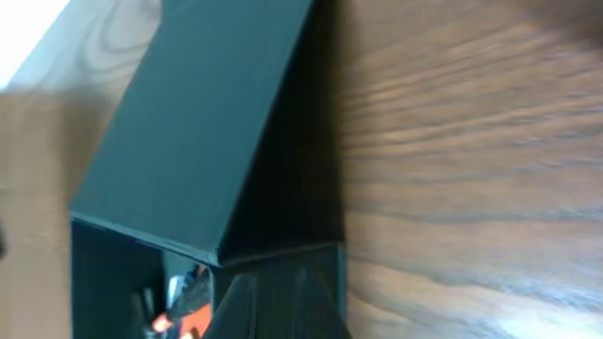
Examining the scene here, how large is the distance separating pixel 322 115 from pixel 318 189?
40 mm

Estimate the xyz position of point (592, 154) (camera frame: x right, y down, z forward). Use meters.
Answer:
(0.095, -0.005, 0.154)

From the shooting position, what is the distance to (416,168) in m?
0.200

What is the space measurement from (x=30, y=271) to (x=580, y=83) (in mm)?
854

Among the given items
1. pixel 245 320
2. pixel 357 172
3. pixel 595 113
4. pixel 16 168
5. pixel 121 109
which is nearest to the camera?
pixel 245 320

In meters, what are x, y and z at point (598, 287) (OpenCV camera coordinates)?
(0.097, 0.038, 0.156)

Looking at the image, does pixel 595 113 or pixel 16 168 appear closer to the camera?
pixel 595 113

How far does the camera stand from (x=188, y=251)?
0.189m

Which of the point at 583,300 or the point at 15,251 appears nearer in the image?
the point at 583,300

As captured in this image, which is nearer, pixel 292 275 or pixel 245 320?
pixel 245 320

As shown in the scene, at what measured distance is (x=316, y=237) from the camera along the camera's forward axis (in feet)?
0.760

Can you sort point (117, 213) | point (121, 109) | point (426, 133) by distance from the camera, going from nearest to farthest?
point (426, 133)
point (117, 213)
point (121, 109)

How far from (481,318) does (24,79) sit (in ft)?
2.786

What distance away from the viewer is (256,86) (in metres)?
0.208

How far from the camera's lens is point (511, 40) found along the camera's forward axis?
6.67 inches

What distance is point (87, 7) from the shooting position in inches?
19.56

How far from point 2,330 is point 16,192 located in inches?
12.14

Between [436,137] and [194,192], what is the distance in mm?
111

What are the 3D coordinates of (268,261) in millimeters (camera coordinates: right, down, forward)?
(-15, 41, 195)

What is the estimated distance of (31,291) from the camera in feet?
2.409

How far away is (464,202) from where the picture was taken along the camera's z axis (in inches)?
7.28

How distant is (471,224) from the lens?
0.603 feet

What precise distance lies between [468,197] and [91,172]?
257mm
